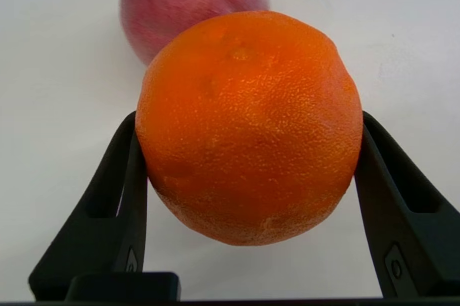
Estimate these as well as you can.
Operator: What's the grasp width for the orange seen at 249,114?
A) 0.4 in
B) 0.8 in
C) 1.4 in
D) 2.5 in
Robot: D
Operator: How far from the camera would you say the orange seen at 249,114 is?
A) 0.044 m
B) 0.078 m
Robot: B
